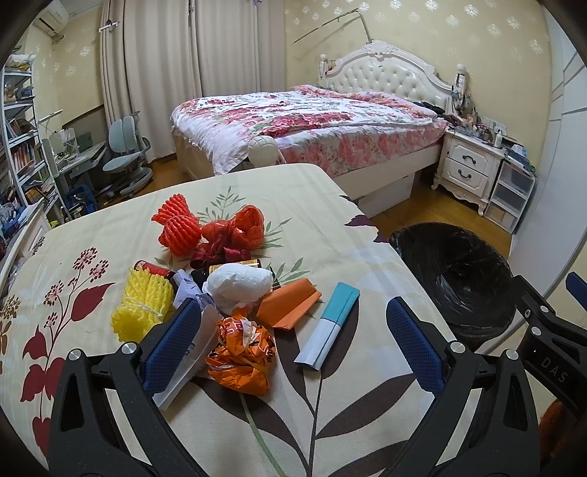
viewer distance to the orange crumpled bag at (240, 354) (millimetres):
134
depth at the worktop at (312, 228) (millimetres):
288
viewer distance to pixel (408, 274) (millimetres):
231
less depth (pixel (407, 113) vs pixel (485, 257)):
pixel (485, 257)
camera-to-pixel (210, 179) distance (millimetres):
416
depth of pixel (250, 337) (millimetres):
141
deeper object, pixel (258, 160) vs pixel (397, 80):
pixel (397, 80)
